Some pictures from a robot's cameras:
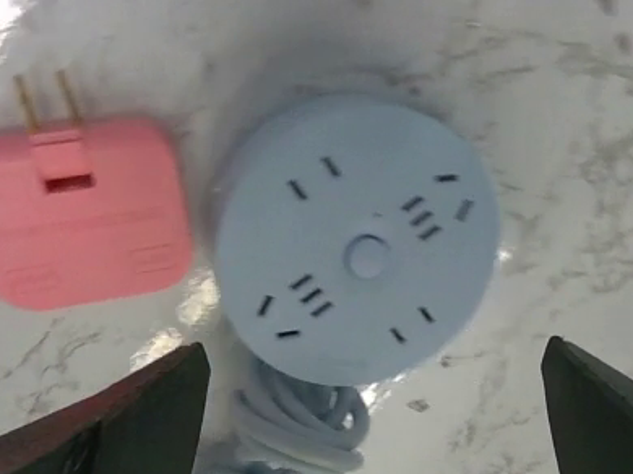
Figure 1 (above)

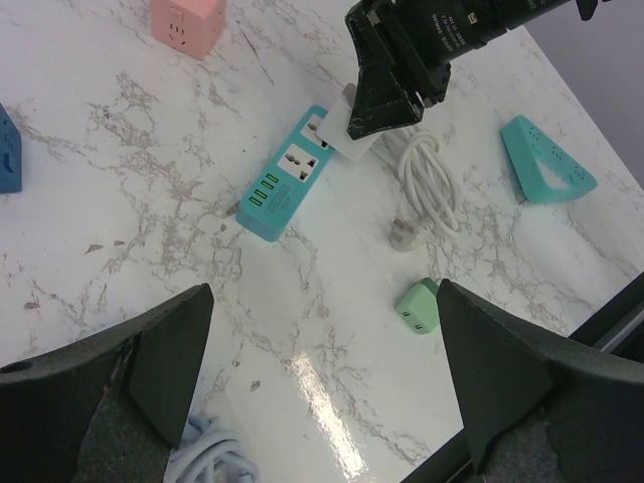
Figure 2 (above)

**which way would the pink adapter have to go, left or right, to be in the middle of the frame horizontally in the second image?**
right

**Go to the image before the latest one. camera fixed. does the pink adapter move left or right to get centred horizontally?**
right

